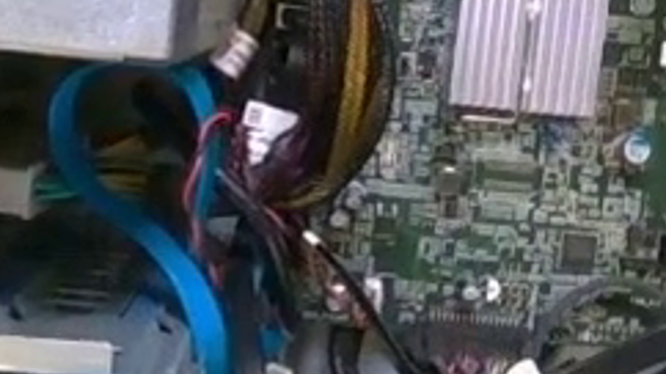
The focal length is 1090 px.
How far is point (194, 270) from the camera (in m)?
0.236
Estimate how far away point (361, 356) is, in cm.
34.0
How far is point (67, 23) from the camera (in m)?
0.173
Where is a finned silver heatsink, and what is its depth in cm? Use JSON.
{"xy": [532, 28], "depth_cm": 31.6}
